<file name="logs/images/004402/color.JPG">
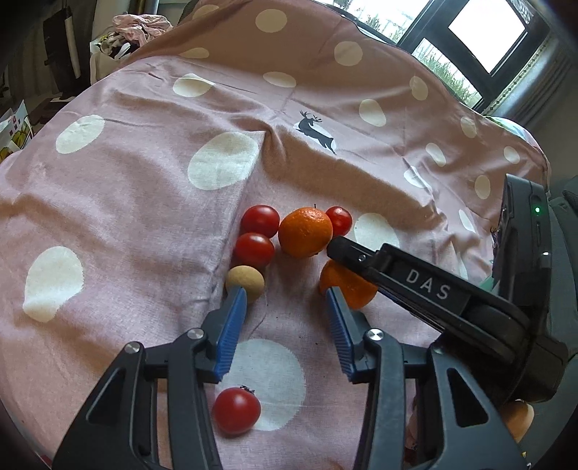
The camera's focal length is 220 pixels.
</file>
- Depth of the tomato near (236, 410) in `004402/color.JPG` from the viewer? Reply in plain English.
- From where the picture was taken, the tomato near (236, 410) in `004402/color.JPG` is about 9.1cm away.
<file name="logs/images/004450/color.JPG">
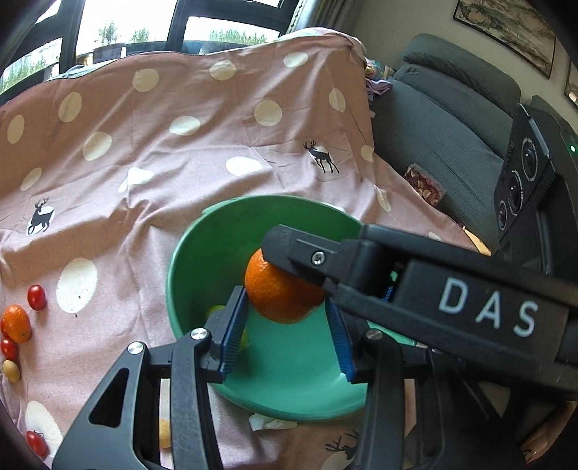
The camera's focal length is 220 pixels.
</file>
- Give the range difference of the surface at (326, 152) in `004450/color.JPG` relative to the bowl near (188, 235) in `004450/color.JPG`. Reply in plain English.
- The front-to-back separation from the bowl near (188, 235) in `004450/color.JPG` back to the surface at (326, 152) in `004450/color.JPG` is 33.2cm.
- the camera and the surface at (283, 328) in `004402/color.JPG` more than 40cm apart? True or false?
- False.
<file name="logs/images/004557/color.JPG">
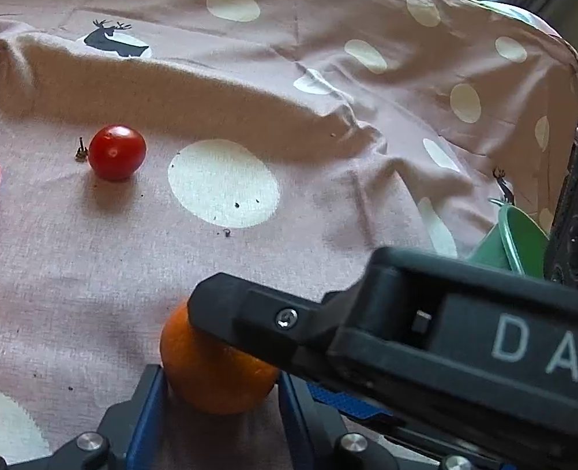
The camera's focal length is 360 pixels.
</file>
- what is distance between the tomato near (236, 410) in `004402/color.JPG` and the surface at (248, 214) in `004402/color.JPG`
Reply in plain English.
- Taking depth into account, the tomato near (236, 410) in `004402/color.JPG` and the surface at (248, 214) in `004402/color.JPG` are 13.4cm apart.
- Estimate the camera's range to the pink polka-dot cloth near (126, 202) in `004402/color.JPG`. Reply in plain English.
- The pink polka-dot cloth near (126, 202) in `004402/color.JPG` is at a depth of 14.4cm.
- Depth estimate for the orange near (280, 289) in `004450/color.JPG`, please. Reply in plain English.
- The estimated depth of the orange near (280, 289) in `004450/color.JPG` from the camera is 9.7cm.
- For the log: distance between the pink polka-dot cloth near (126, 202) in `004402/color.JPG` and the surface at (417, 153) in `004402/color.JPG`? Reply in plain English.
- From the pink polka-dot cloth near (126, 202) in `004402/color.JPG` to the surface at (417, 153) in `004402/color.JPG` it is 49.4cm.
